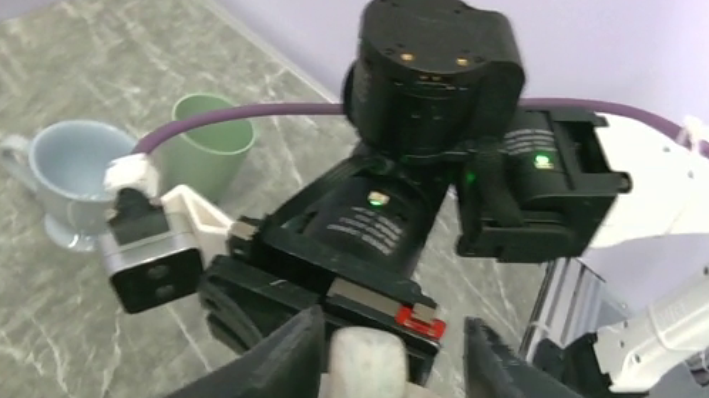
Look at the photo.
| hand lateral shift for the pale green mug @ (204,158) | 19.6 centimetres to the left. |
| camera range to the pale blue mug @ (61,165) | 46.7 centimetres. |
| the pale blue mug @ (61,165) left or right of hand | Left. |
